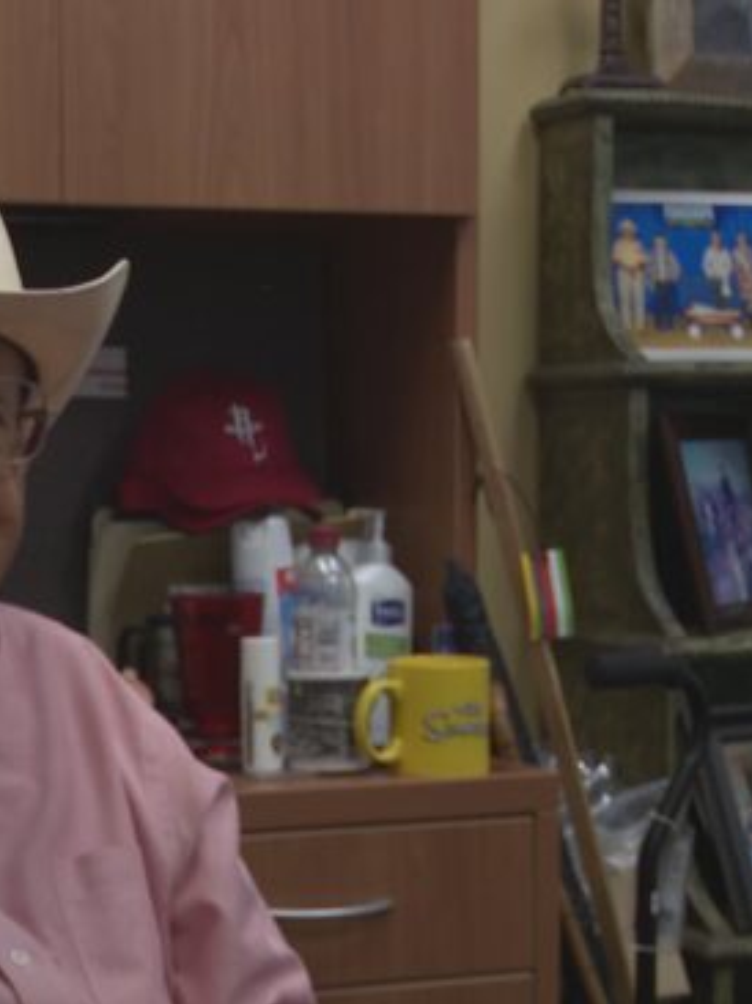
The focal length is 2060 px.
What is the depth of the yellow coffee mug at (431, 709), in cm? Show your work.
Endpoints: (352, 715), (492, 715)
Real span: about 17.9 cm
Span in the image = 492 - 352 = 140 px
Depth = focal length * real span / span in the image = 2060 * 17.9 / 140 = 263.4 cm
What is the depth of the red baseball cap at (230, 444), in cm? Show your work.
Endpoints: (114, 492), (320, 492)
Real span: about 29.9 cm
Span in the image = 320 - 114 = 206 px
Depth = focal length * real span / span in the image = 2060 * 29.9 / 206 = 299.0 cm
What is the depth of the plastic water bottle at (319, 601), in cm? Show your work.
Endpoints: (316, 526), (325, 678)
Real span: about 19.9 cm
Span in the image = sqrt((325 - 316)^2 + (678 - 526)^2) = 152 px
Depth = focal length * real span / span in the image = 2060 * 19.9 / 152 = 269.7 cm
